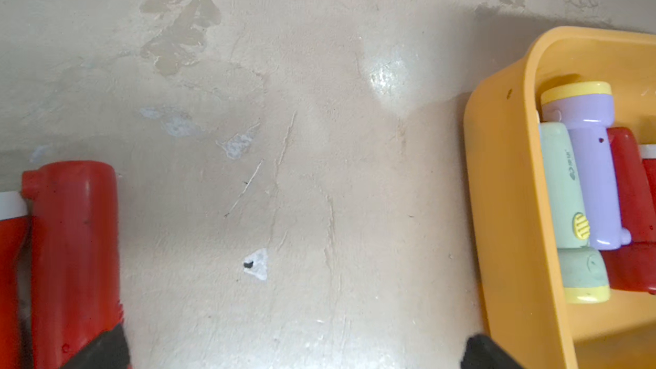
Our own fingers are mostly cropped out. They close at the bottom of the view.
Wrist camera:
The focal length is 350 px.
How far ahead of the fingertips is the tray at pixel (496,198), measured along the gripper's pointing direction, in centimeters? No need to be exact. 14 cm.
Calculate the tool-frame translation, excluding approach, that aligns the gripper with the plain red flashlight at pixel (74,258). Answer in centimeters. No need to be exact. 10 cm left, then 2 cm down.
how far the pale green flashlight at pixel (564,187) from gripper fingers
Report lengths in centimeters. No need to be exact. 25 cm.
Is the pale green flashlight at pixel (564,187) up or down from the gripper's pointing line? Down.
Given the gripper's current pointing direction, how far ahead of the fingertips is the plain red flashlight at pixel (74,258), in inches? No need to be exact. 2 in.
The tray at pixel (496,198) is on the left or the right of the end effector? Right.
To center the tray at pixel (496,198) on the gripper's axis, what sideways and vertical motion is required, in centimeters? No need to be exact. 13 cm right, then 4 cm down.
